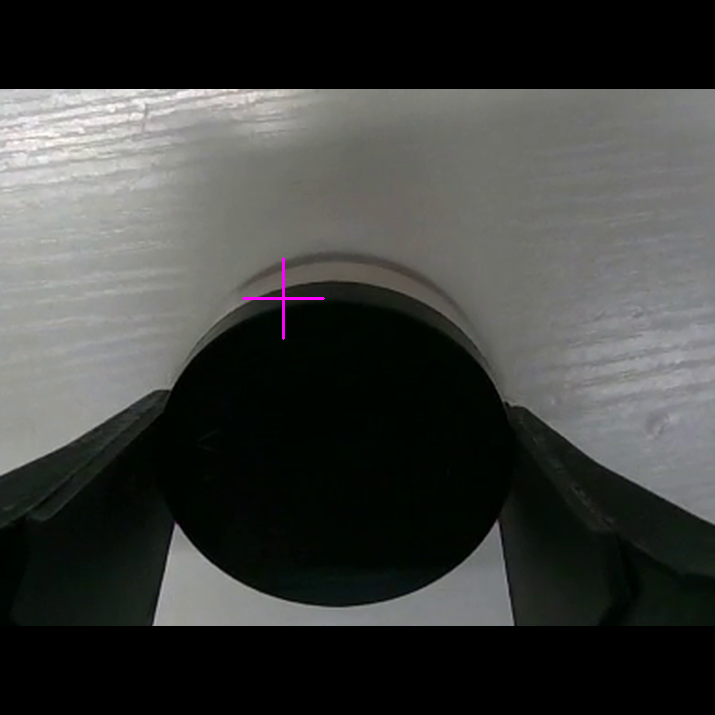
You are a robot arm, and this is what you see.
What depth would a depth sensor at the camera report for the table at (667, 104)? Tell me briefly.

Approximately 13.0 centimetres.

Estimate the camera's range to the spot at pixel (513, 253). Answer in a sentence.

Its depth is about 14.2 centimetres.

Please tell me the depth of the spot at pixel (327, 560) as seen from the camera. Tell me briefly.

13.5 centimetres or so.

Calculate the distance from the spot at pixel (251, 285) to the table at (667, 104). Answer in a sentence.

It's about 8.5 centimetres.

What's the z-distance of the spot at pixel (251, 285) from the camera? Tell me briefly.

14.4 centimetres.

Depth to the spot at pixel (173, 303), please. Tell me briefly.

Approximately 14.6 centimetres.

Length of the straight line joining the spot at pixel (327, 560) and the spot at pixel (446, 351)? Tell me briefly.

Somewhere around 4.5 centimetres.

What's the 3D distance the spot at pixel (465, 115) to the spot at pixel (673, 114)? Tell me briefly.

roughly 3.8 centimetres

